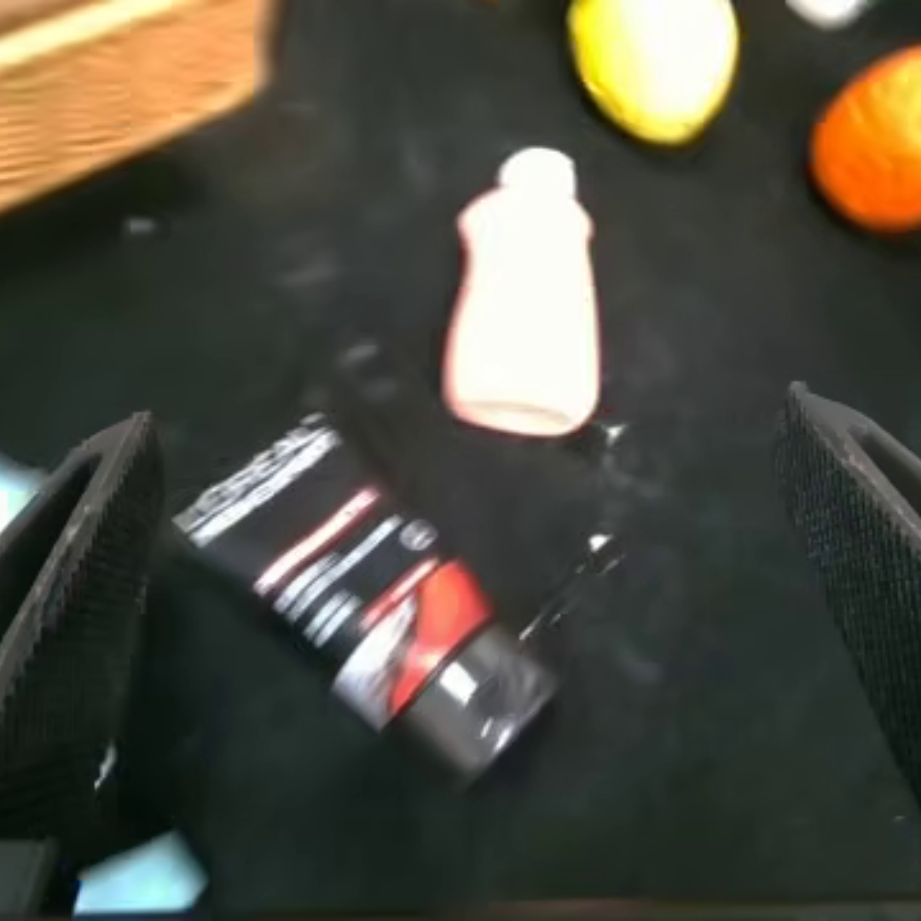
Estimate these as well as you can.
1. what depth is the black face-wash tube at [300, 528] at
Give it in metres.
Looks like 0.252 m.
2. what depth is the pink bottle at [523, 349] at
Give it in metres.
Looks like 0.288 m.
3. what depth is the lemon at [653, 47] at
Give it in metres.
Looks like 0.337 m.
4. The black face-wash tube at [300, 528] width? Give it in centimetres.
I'd put it at 5.0 cm.
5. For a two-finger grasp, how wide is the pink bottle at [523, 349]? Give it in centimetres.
Just about 5.0 cm.
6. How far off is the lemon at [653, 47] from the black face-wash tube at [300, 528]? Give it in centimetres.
24.8 cm or so.
